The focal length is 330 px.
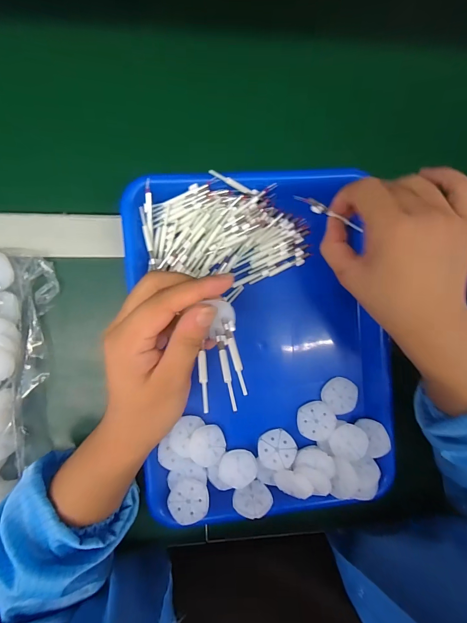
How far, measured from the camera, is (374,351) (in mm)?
331

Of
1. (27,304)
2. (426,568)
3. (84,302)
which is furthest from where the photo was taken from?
(84,302)

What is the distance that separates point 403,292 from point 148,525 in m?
0.329

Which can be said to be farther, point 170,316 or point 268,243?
point 268,243

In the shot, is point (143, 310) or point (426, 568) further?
point (426, 568)

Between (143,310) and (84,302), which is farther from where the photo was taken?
(84,302)

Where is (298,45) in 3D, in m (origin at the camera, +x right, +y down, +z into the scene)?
(0.129, -0.529, 0.660)

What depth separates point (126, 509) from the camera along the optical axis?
28.4cm

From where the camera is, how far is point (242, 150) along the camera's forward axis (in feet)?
2.506

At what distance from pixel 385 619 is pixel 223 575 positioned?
0.446 ft

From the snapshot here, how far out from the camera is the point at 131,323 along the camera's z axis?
216 mm

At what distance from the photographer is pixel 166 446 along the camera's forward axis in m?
0.307

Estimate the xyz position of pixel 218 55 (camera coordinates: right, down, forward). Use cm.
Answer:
(-3.1, -52.5, 68.5)

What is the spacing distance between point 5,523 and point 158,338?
0.179 meters

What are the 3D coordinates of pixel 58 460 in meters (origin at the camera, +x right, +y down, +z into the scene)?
(-0.154, 0.131, 0.284)

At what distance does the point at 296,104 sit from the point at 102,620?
0.850m

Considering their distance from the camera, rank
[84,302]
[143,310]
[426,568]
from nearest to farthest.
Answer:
[143,310], [426,568], [84,302]

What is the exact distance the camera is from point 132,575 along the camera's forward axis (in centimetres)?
28.9

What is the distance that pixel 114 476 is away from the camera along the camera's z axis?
0.253m

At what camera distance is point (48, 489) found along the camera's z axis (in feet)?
0.834

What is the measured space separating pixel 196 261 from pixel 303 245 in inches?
4.33

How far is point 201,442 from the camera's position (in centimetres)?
31.3

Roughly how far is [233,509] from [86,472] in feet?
0.484
